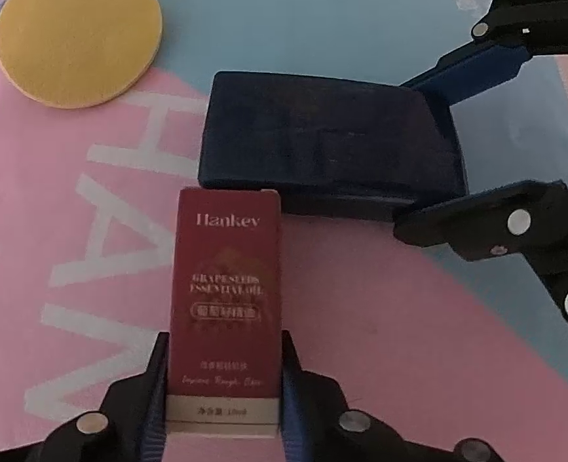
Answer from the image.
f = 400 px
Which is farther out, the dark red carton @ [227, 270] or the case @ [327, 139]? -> the case
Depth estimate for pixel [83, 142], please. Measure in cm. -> 14.4 cm
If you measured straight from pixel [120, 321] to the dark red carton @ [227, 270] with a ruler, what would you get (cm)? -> 4.8 cm
